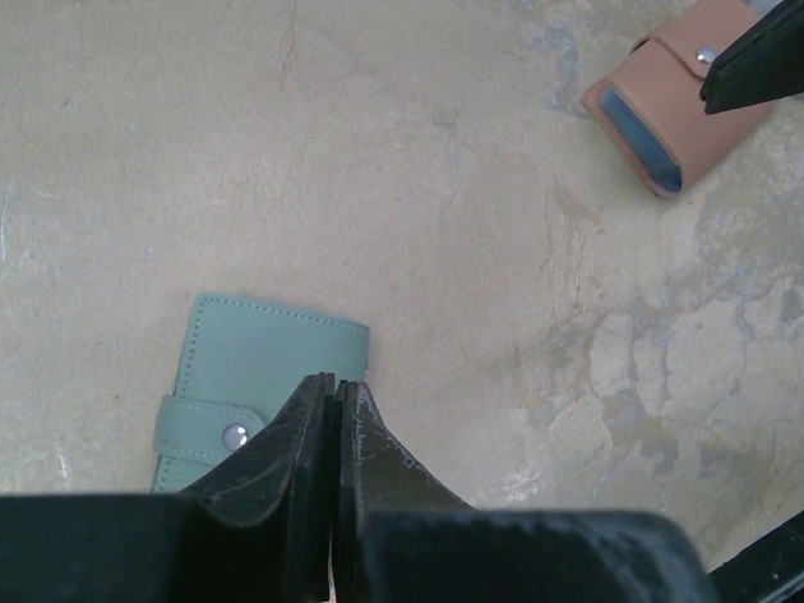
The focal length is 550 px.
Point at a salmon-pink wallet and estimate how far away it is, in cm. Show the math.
Position in the image: (671, 139)
Edges: (648, 35), (736, 144)
Span in the image = √((736 − 648)² + (144 − 35)²) = 140 px
Actual span ≈ 7.5 cm
Distance = focal length × actual span ÷ span in the image = 550 × 7.5 ÷ 140 = 29.5 cm
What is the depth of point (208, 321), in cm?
20.9
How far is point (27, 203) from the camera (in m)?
0.230
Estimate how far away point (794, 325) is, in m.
0.305
